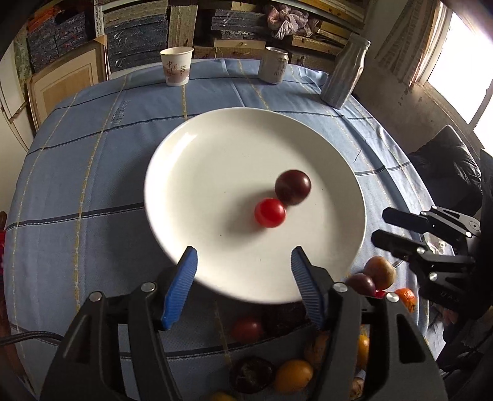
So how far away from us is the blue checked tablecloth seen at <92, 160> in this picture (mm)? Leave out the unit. 213
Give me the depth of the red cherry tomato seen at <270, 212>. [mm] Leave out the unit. 176
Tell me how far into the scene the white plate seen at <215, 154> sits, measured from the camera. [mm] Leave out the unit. 237
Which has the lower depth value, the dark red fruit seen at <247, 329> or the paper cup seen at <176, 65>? dark red fruit
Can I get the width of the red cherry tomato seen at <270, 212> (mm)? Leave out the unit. 31
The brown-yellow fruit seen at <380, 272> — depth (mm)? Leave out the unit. 160
